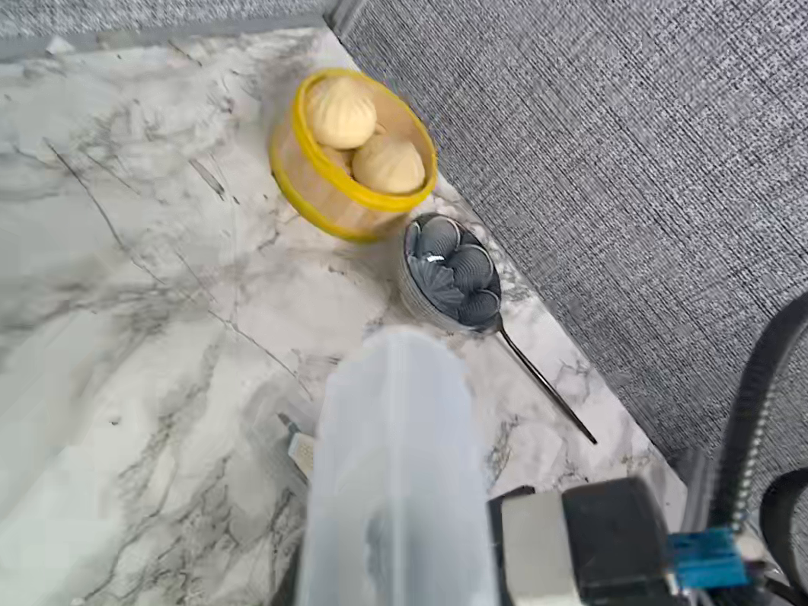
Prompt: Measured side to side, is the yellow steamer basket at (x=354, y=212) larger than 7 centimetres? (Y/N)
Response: Y

